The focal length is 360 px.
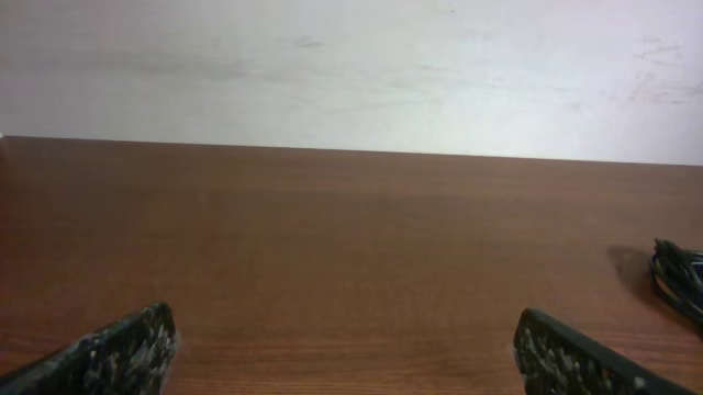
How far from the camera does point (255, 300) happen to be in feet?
1.066

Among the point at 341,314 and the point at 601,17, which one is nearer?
the point at 341,314

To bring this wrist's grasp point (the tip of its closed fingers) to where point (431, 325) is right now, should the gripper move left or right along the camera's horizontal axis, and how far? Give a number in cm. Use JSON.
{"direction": "right", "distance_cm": 7.0}

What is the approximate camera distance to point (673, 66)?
569 mm

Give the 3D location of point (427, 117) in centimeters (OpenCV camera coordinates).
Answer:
(12.7, -13.7, 60.7)

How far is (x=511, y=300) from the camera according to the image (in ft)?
1.124

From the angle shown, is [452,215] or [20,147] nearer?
[452,215]

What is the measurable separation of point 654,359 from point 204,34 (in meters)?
0.656

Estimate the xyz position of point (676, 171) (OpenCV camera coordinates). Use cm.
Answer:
(58.1, -4.8, 63.5)

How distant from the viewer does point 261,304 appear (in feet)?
1.055

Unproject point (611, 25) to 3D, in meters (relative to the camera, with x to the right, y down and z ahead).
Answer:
(0.393, -0.263, 0.537)

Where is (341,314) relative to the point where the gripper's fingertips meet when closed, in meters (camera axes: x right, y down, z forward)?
(-0.010, 0.069, 0.221)

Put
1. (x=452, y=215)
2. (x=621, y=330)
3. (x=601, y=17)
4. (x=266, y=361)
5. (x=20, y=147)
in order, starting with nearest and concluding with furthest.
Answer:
(x=266, y=361), (x=621, y=330), (x=452, y=215), (x=601, y=17), (x=20, y=147)

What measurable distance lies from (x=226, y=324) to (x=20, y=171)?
0.445 m

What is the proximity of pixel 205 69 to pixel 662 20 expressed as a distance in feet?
2.312

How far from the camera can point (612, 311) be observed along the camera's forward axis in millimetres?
337

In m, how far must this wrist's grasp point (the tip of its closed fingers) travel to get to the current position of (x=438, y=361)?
0.221

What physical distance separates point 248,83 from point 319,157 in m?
0.163

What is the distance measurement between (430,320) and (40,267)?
0.378 meters

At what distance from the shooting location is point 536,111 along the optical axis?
0.604m

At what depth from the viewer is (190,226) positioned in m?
0.416

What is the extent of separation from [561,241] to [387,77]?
348 mm

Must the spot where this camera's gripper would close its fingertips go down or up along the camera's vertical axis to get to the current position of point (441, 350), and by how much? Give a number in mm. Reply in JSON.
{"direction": "down", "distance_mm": 90}

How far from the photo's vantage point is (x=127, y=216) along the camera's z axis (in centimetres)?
42.5

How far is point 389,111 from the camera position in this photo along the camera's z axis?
23.64 inches

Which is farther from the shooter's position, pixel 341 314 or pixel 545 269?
pixel 545 269

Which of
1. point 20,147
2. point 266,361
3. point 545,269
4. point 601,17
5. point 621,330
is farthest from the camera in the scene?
point 20,147
